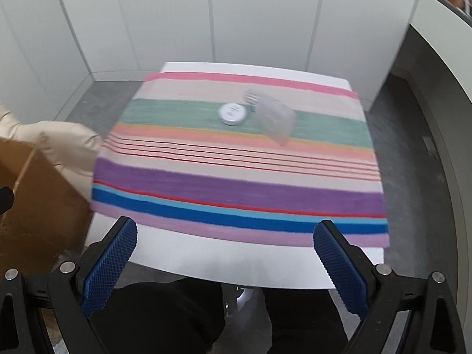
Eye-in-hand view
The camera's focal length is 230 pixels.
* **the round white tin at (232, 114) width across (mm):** 62
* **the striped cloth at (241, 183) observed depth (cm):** 40.5
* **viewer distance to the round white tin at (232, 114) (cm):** 47.8
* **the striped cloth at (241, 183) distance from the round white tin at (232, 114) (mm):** 157
